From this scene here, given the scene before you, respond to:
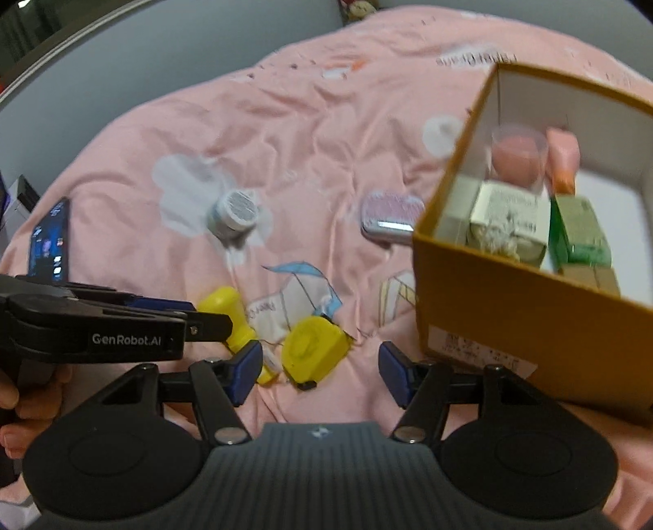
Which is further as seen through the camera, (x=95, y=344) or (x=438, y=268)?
(x=438, y=268)

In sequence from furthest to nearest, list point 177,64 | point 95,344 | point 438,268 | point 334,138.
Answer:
point 177,64 > point 334,138 > point 438,268 > point 95,344

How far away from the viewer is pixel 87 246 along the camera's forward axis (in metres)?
0.21

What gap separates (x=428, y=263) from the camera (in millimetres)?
121

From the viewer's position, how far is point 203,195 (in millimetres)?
293

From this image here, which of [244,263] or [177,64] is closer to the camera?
[244,263]

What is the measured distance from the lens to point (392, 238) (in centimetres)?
25.9

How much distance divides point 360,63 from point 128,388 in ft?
1.98

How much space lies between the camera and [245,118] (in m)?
0.34

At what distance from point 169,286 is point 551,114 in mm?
422

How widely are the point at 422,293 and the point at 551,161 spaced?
24.2 cm

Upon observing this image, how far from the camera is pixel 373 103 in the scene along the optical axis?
0.34 metres

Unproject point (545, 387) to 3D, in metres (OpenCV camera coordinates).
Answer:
(0.131, 0.067, 0.135)

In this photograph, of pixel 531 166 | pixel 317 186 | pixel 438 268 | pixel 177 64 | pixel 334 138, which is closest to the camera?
pixel 438 268

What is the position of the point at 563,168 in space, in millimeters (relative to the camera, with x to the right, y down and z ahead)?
(240, -105, 221)

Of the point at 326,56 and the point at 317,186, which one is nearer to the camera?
the point at 317,186

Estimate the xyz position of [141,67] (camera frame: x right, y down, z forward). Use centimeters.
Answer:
(-73.0, -83.1, 85.7)

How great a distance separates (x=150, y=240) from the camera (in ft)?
0.77

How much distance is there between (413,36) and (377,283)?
0.60 m

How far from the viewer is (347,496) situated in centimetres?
3.8

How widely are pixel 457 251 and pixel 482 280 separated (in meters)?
0.02

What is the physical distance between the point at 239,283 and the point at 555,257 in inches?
10.88

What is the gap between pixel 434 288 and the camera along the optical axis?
131 mm
